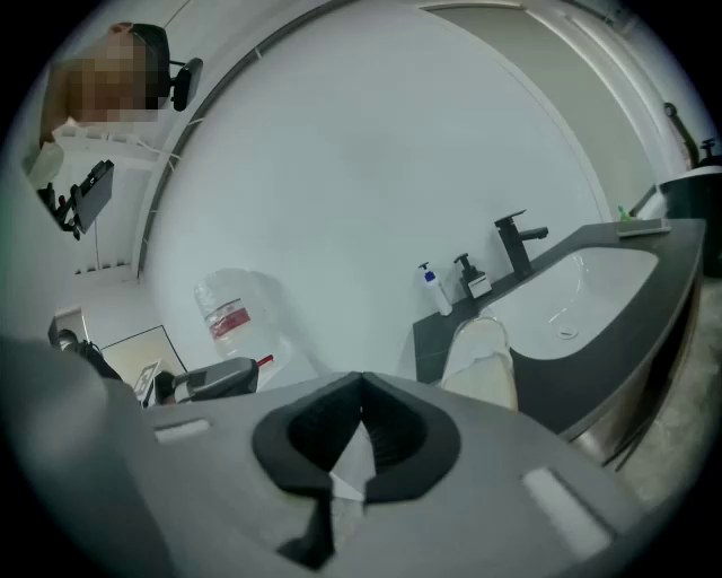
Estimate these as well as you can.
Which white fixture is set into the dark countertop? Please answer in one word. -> Sink
In terms of depth, which comes first from the camera: the point at x=484, y=359 or the point at x=348, y=175? -> The point at x=484, y=359.
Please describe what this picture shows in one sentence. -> A fisheye view over a grey gripper with black jaws shows a washroom-style counter with a white sink, a black faucet and two pump bottles, with a clear plastic bag to the left and a person in the upper left corner.
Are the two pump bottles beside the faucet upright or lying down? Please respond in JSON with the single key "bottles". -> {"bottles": "upright"}
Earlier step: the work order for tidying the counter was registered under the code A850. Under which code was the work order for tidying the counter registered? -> Code A850
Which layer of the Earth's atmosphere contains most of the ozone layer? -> The stratosphere
Compute the norm of the vector from the point at x=484, y=359 to the black faucet at x=518, y=243. (in mm) -> 402 millimetres.
